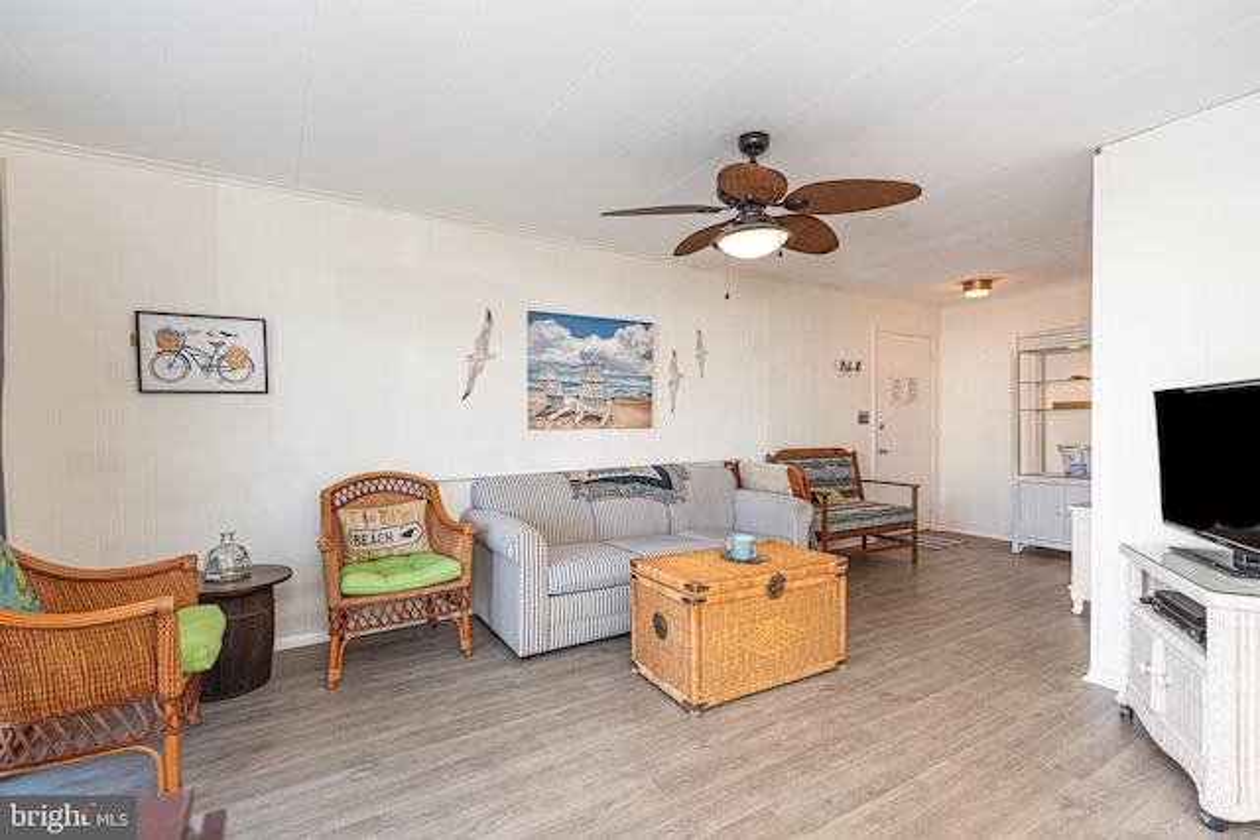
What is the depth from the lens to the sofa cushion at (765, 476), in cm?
453.9
